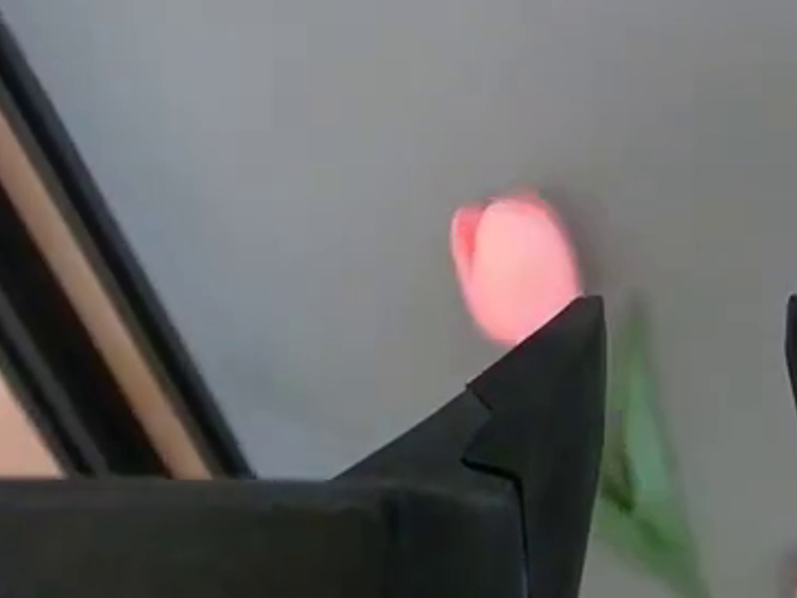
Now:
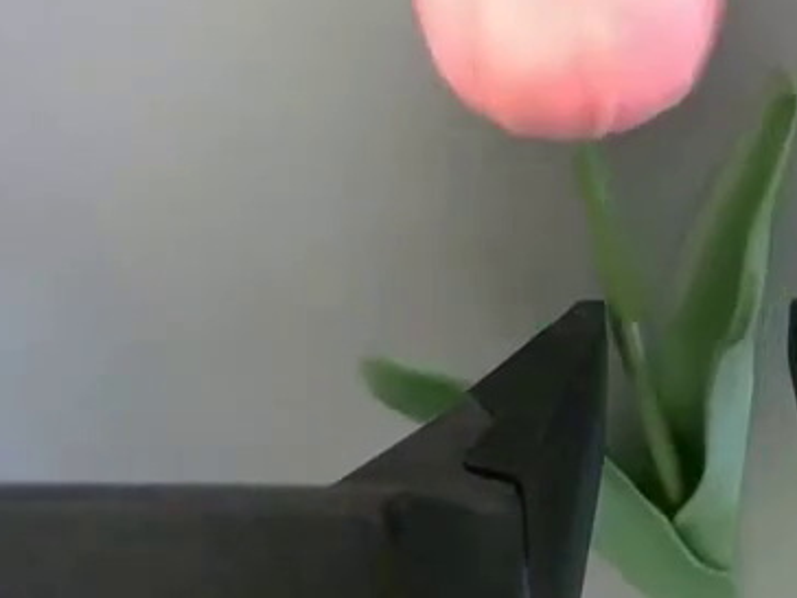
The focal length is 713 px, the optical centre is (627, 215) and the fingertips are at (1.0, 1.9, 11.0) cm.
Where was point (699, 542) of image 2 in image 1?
[656, 530]
